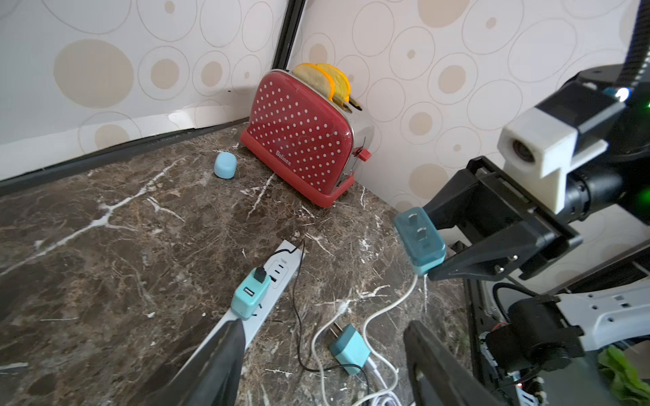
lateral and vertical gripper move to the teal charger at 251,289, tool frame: left by 79 mm and down by 110 mm
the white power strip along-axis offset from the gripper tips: 206 mm
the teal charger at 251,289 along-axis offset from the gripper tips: 125 mm
